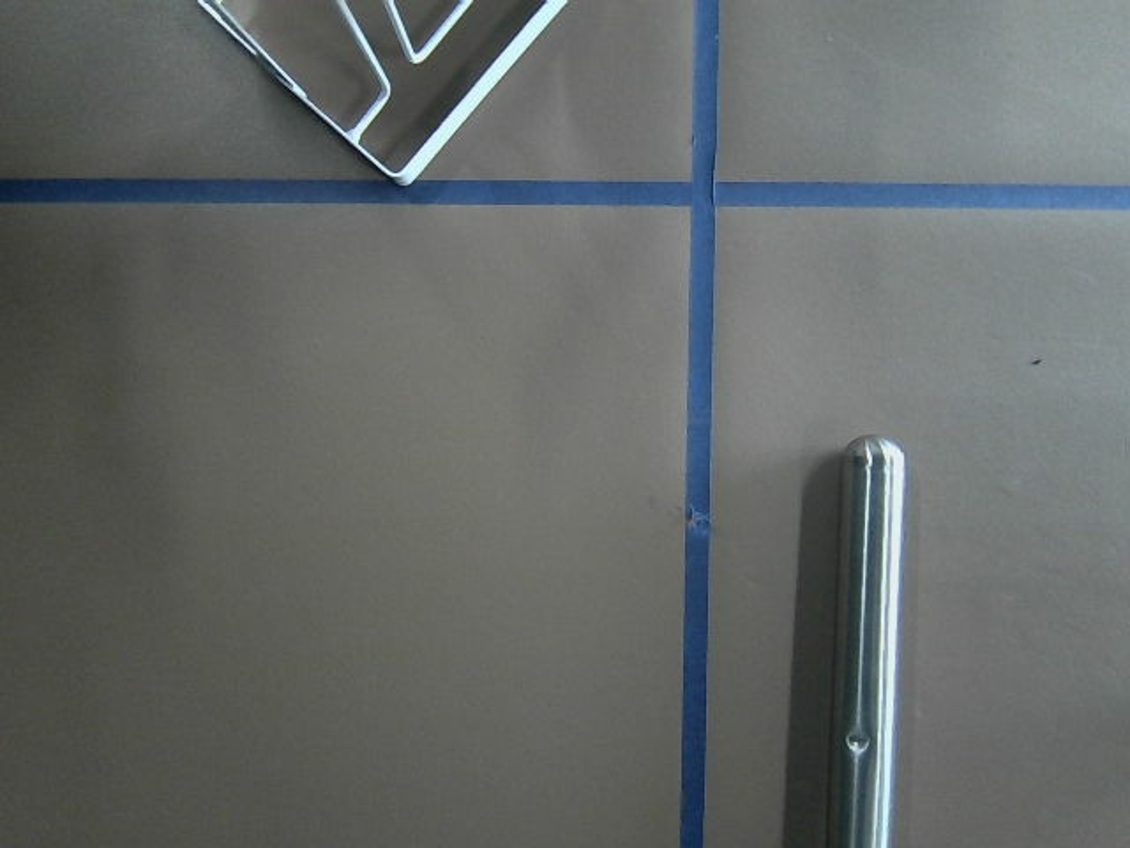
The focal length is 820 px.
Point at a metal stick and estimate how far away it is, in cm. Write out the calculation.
Location: (867, 654)
Endpoints: (837, 641), (899, 644)
Apparent size = √((899 − 837)² + (644 − 641)²) = 62 px
Physical size ≈ 2.4 cm
Depth = focal length × physical size / apparent size = 820 × 2.4 / 62 = 31.7 cm
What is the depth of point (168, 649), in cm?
34.3
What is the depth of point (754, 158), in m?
0.334
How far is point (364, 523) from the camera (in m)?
0.340
